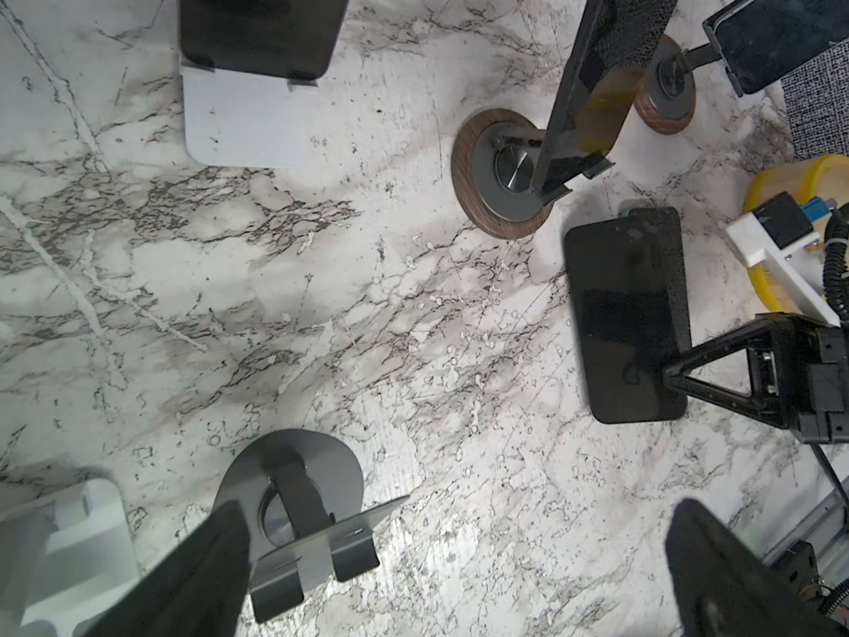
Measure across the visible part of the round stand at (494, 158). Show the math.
True size ≈ 9.0 cm
Edge pixels: (486, 111), (509, 238)
Size in pixels = √((509 − 486)² + (238 − 111)²) = 129 px
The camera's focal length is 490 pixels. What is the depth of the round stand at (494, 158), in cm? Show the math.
Distance = focal length × true size / size in pixels = 490 × 9.0 / 129 = 34.2 cm
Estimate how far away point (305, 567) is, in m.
0.23
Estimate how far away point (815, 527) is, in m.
0.53
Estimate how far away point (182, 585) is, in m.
0.07
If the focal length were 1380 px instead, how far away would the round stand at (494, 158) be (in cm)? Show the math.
Distance = focal length × true size / size in pixels = 1380 × 9.0 / 129 = 96.3 cm
